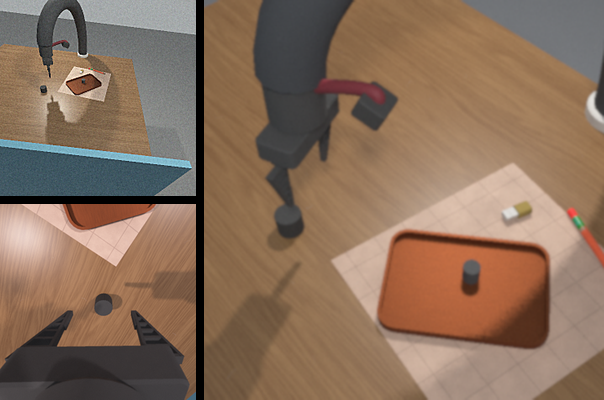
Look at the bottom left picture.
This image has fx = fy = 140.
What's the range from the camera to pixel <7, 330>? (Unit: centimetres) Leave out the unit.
34.7
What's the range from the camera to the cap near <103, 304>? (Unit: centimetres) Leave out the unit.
26.5
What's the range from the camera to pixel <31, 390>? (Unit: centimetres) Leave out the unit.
7.3
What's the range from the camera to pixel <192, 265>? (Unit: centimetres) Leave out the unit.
24.9
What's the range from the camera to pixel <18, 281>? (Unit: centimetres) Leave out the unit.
28.7
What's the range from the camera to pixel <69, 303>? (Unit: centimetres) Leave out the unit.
30.3
